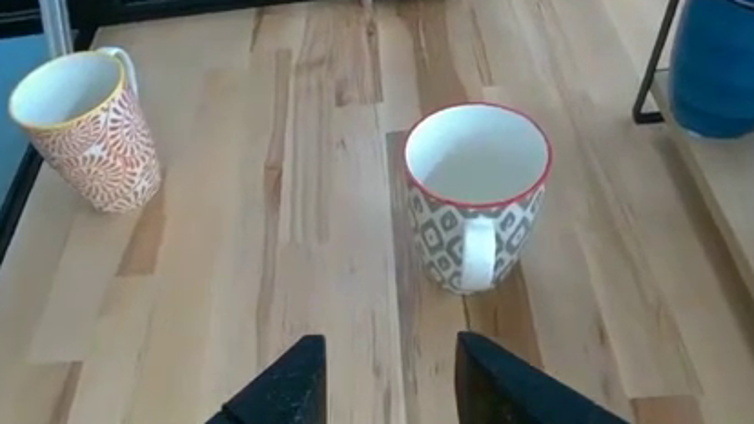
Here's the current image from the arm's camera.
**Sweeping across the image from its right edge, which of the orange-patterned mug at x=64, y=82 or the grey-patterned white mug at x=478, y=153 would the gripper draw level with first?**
the grey-patterned white mug

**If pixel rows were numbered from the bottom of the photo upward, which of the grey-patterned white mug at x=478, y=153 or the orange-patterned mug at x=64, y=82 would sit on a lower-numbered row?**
the grey-patterned white mug

